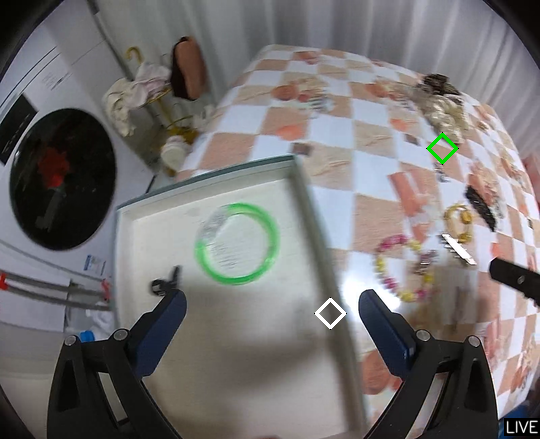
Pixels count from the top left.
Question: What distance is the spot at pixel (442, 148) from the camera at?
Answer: Somewhere near 23.4 centimeters.

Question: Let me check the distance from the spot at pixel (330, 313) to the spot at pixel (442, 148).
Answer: I'd say 31.3 centimeters.

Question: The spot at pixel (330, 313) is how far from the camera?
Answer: 17.1 centimeters, roughly.

